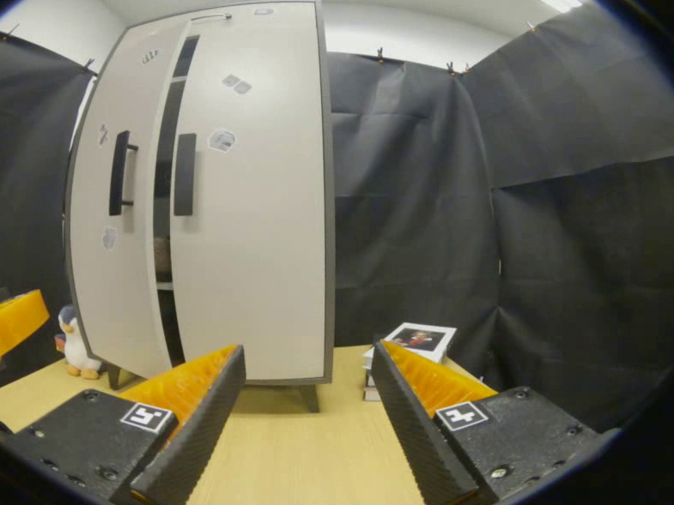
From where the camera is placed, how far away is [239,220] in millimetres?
400

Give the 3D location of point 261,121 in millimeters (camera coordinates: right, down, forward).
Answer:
(-117, -242, 386)

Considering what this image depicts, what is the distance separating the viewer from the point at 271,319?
426mm

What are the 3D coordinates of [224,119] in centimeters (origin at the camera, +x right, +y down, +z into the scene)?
(-18.0, -25.0, 37.5)

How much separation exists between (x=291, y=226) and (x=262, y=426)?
1.461 feet

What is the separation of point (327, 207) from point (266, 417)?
0.489 meters

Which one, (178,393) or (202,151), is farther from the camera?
(202,151)

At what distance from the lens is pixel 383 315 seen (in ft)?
3.355

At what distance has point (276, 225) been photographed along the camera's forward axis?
16.16 inches

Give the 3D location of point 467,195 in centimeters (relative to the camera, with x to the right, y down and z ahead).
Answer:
(51.7, -24.5, 96.8)

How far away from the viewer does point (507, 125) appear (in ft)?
2.561

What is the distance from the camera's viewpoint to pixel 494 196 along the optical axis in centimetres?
93.4

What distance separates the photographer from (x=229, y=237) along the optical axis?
40.0 centimetres

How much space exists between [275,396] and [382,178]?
85.3 cm

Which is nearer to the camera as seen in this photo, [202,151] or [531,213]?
[202,151]

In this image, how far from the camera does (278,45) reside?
372mm

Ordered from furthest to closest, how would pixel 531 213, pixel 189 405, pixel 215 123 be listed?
pixel 531 213 → pixel 215 123 → pixel 189 405

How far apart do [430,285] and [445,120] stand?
75.1 centimetres

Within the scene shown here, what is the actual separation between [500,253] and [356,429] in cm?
89.6

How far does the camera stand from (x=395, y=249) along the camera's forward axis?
99.6 cm

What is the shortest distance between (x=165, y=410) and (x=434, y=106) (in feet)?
4.084

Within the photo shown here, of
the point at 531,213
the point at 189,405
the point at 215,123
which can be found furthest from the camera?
the point at 531,213

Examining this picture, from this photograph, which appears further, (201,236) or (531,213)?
(531,213)
